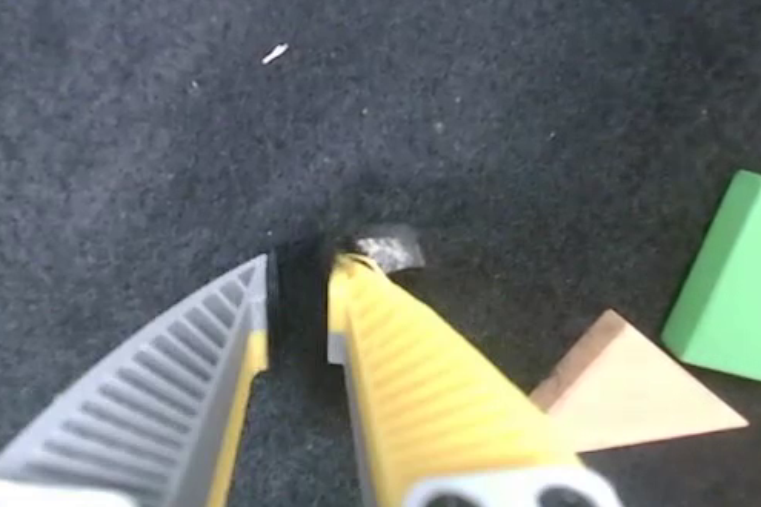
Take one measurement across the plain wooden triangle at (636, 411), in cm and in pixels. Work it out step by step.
True span ≈ 2.1 cm
Edge pixels: (606, 448), (677, 363)
Apparent span = sqrt((677 - 606)^2 + (448 - 363)^2) = 111 px
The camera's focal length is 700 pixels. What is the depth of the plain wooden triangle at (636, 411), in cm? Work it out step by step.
Distance = focal length * true span / apparent span = 700 * 2.1 / 111 = 13.2 cm
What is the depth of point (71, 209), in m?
0.120
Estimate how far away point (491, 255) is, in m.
0.127
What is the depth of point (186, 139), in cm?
11.8
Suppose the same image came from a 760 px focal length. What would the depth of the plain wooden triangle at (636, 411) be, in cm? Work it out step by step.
Distance = focal length * true span / apparent span = 760 * 2.1 / 111 = 14.4 cm
